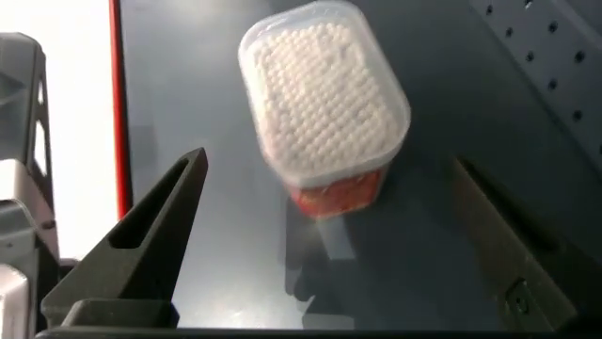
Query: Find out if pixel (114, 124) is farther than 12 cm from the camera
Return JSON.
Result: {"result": true}
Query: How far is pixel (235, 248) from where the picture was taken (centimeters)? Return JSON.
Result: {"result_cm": 20.1}
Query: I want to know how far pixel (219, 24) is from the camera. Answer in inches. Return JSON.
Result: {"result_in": 11.0}
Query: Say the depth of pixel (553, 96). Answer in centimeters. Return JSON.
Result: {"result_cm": 19.9}
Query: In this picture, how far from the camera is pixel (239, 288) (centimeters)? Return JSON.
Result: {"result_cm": 19.1}
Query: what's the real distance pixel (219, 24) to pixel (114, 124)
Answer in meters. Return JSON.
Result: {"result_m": 0.128}
